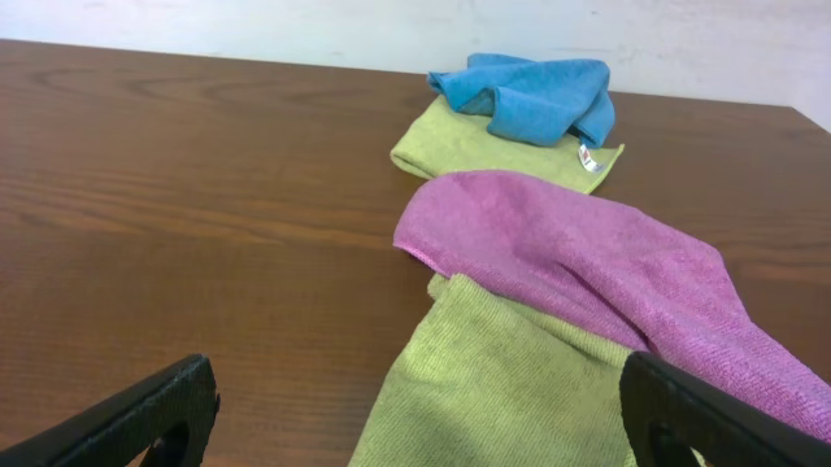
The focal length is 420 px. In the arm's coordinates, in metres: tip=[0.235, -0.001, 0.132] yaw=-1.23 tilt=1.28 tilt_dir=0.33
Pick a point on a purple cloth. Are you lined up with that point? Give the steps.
Purple cloth: at (564, 251)
Going straight down, the gripper lands: below the picture
Gap right in the picture ≈ 0.100 m
Gap up in the picture ≈ 0.143 m
Picture right, in the arm's axes = (cos(yaw), sin(yaw)) = (cos(-1.23), sin(-1.23)) = (0.334, -0.942)
Picture up, in the arm's axes = (-sin(yaw), cos(yaw)) = (0.942, 0.334)
Move = gap right * picture right + gap up * picture up = 0.100 * (0.334, -0.942) + 0.143 * (0.942, 0.334) = (0.168, -0.046) m
New position = tip + move = (0.235, -0.001) + (0.168, -0.046) = (0.403, -0.047) m
Length of the move = sqrt(0.168^2 + (-0.046)^2) = 0.174 m
Lined up (within 0.02 m)? 0.174 >= 0.02, so no
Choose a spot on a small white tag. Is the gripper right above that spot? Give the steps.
Small white tag: at (584, 155)
Going straight down, the gripper lands: below the picture
Gap right in the picture ≈ 0.185 m
Gap up in the picture ≈ 0.336 m
Picture right, in the arm's axes = (cos(yaw), sin(yaw)) = (cos(-1.23), sin(-1.23)) = (0.334, -0.942)
Picture up, in the arm's axes = (-sin(yaw), cos(yaw)) = (0.942, 0.334)
Move = gap right * picture right + gap up * picture up = 0.185 * (0.334, -0.942) + 0.336 * (0.942, 0.334) = (0.378, -0.062) m
New position = tip + move = (0.235, -0.001) + (0.378, -0.062) = (0.613, -0.063) m
Length of the move = sqrt(0.378^2 + (-0.062)^2) = 0.383 m
Lined up (within 0.02 m)? 0.383 >= 0.02, so no
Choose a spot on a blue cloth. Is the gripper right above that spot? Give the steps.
Blue cloth: at (543, 97)
Going straight down, the gripper lands: below the picture
Gap right in the picture ≈ 0.142 m
Gap up in the picture ≈ 0.382 m
Picture right, in the arm's axes = (cos(yaw), sin(yaw)) = (cos(-1.23), sin(-1.23)) = (0.334, -0.942)
Picture up, in the arm's axes = (-sin(yaw), cos(yaw)) = (0.942, 0.334)
Move = gap right * picture right + gap up * picture up = 0.142 * (0.334, -0.942) + 0.382 * (0.942, 0.334) = (0.407, -0.006) m
New position = tip + move = (0.235, -0.001) + (0.407, -0.006) = (0.642, -0.007) m
Length of the move = sqrt(0.407^2 + (-0.006)^2) = 0.407 m
Lined up (within 0.02 m)? 0.407 >= 0.02, so no
